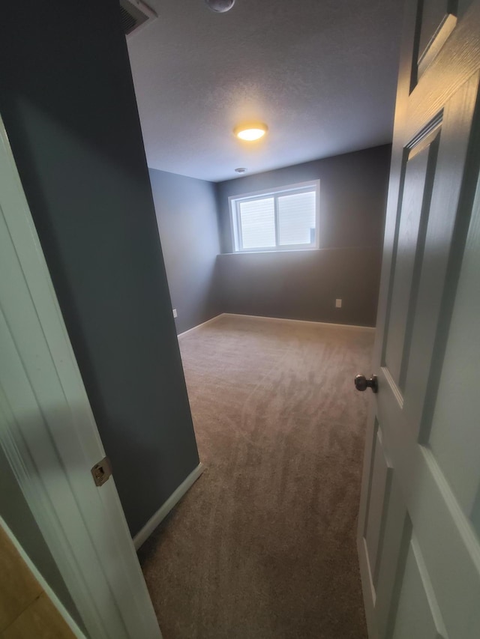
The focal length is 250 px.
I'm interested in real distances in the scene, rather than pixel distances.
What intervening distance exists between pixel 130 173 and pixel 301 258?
316 centimetres

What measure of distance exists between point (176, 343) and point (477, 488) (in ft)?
4.03

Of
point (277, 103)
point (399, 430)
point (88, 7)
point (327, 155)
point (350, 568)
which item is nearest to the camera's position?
point (399, 430)

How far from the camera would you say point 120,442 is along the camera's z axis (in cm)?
109

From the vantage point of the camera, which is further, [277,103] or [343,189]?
[343,189]

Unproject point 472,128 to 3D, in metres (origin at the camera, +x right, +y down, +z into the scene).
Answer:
(0.31, -0.26, 0.33)

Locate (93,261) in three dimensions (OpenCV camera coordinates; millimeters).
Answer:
(-556, -219, 943)

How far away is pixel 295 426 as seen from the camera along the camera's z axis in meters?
1.91

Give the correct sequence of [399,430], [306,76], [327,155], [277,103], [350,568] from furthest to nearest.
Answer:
[327,155] > [277,103] > [306,76] > [350,568] > [399,430]

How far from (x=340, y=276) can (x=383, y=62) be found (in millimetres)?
2347

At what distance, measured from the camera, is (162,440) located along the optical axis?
1.30m

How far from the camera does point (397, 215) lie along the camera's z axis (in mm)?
667

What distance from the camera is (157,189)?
3363 mm

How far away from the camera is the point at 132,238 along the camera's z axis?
108 centimetres

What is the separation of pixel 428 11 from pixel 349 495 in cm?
183

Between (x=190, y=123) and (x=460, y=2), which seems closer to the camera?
(x=460, y=2)

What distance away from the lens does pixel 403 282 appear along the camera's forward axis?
62 centimetres

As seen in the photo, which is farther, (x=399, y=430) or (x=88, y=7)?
(x=88, y=7)

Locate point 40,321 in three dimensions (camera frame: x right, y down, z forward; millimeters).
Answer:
(-365, 4, 454)

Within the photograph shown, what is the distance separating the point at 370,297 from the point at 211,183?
3.18 metres

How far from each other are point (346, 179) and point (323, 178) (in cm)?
31

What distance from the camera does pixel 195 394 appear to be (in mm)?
2406

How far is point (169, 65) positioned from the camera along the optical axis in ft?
4.86
